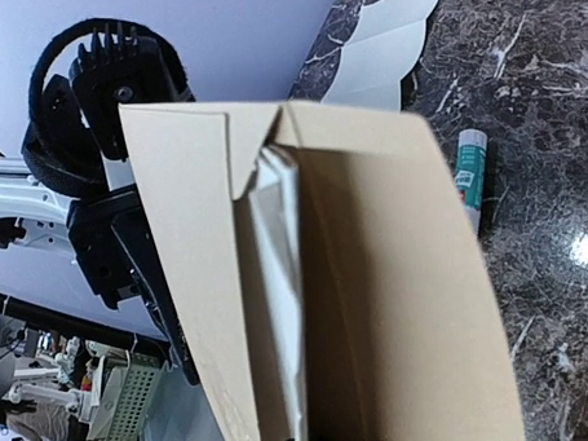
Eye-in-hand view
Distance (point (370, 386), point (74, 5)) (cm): 79
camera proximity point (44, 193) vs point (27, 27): point (44, 193)
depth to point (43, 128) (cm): 23
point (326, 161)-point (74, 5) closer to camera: point (326, 161)
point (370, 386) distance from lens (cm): 7
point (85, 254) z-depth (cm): 19
